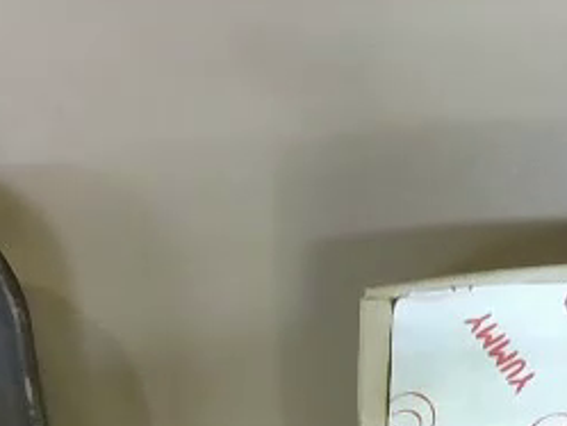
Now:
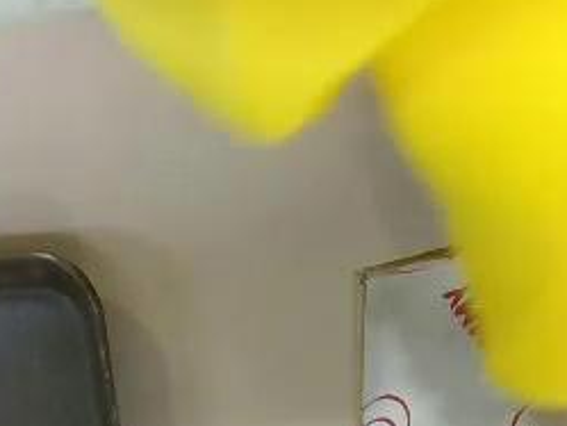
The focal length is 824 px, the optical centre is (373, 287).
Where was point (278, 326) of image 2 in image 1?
[339, 339]
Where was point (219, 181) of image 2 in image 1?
[243, 82]
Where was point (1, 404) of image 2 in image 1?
out of view
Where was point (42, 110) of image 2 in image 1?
out of view
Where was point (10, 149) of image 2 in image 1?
out of view
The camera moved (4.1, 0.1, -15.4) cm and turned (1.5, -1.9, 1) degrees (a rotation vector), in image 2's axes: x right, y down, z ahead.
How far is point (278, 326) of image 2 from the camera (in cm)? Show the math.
Match in image 1: (339, 339)
Lens distortion: small
Without the rotation = (339, 339) rotated by (-1.5, 1.9, -1) degrees = (367, 361)
Shift in x = 367 - 278 = 89 px
Pixels from centre = 367 - 373 = -6 px
Depth = (focal length × move right - pixels from centre × move ahead) / shift = (824 × 4.1 - (-6) × (-15.4)) / 89 = (3378.4 - 92.4) / 89 = 3286 / 89 = 36.9 cm
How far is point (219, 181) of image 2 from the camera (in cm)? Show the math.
Match in image 1: (243, 82)
Lens distortion: too large to triangulate
Estimated depth ≈ 35.4 cm
